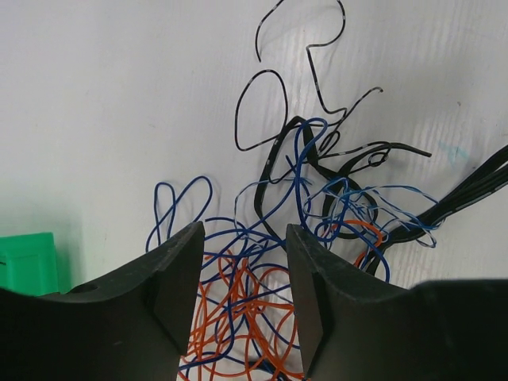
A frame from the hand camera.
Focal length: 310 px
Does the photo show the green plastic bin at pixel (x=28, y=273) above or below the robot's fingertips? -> The green plastic bin at pixel (x=28, y=273) appears below the robot's fingertips in the photo.
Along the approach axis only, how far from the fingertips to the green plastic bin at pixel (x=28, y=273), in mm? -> Roughly 13 millimetres.
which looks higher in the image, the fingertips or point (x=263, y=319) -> In the image, the fingertips appear higher than point (x=263, y=319).
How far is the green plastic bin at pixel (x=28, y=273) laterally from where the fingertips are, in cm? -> Roughly 15.5 centimetres to the left for the green plastic bin at pixel (x=28, y=273).
